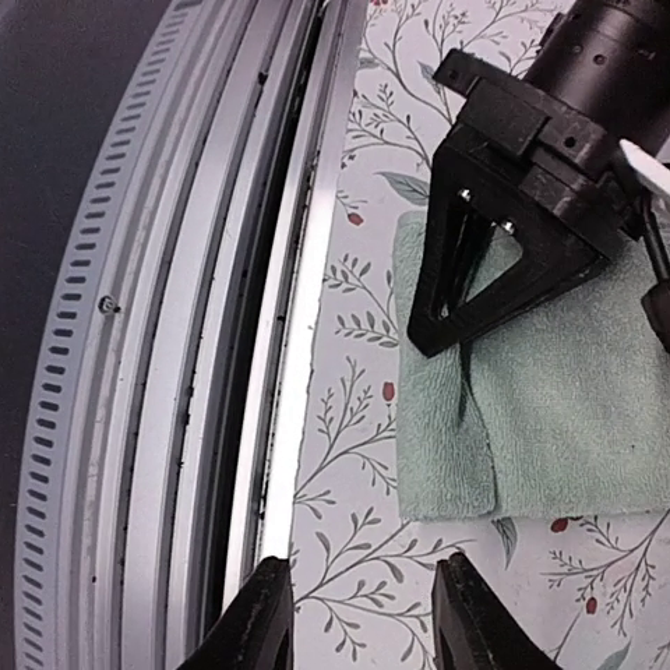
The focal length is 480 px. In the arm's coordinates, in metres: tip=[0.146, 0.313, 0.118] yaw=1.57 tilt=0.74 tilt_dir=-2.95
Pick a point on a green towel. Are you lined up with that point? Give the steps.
Green towel: at (570, 419)
Spot straight below the gripper: (403, 521)
Error right in the image ≈ 0.073 m
Error up in the image ≈ 0.039 m
Image right, in the arm's axes = (cos(yaw), sin(yaw)) = (cos(1.57), sin(1.57)) = (0.001, 1.000)
Image up, in the arm's axes = (-sin(yaw), cos(yaw)) = (-1.000, 0.001)
Move = error right × image right + error up × image up = 0.073 × (0.001, 1.000) + 0.039 × (-1.000, 0.001) = (-0.039, 0.073) m
Target = tip + move = (0.146, 0.313) + (-0.039, 0.073) = (0.107, 0.386) m
Length of the move = √((-0.039)² + 0.073²) = 0.083 m
Lined up (within 0.02 m)? 0.083 ≥ 0.02, so no
